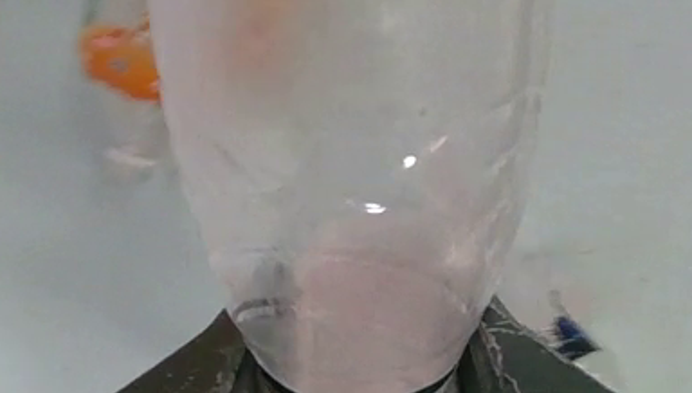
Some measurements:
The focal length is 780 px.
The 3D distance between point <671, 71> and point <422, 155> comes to 0.29 meters.
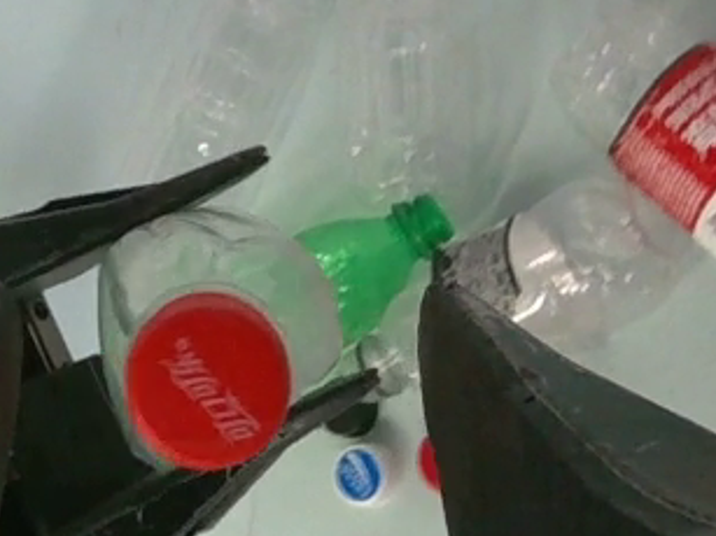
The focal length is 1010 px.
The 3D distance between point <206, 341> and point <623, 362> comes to 0.32 meters.
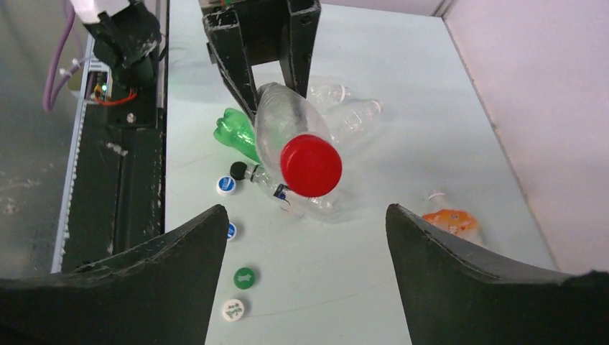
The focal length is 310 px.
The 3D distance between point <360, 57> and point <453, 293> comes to 0.71 meters.
